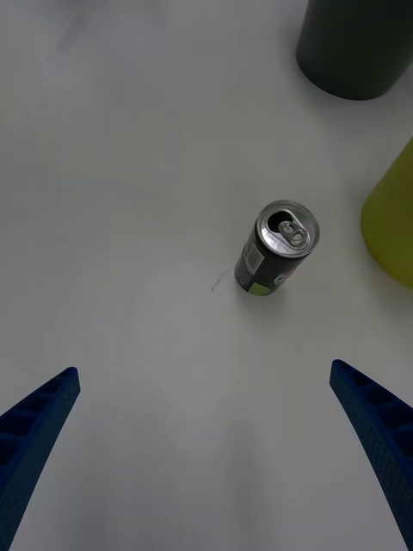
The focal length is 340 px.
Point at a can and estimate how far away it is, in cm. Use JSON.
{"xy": [276, 249], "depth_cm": 26.5}
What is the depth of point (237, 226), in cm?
37.7
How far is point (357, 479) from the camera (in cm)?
30.2
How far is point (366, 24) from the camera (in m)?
0.385
